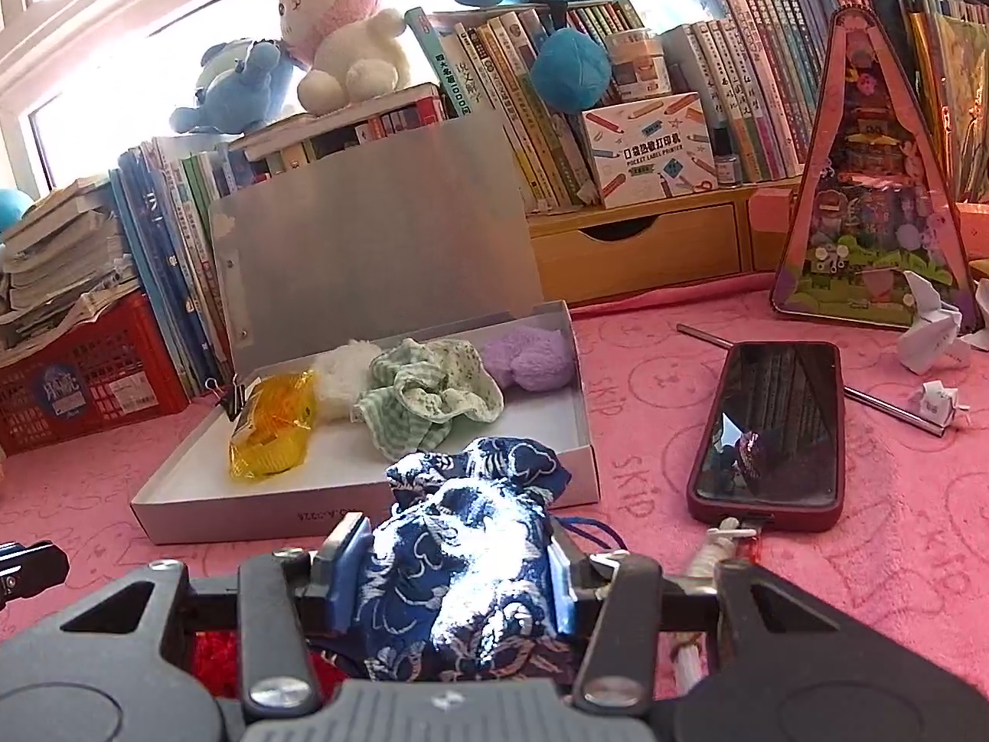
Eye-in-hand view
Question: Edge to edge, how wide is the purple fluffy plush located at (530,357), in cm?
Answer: around 6.6 centimetres

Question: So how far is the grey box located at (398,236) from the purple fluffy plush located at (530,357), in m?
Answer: around 0.203 metres

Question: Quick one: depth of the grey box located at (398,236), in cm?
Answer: around 52.0 centimetres

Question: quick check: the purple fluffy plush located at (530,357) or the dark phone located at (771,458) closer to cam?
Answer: the dark phone

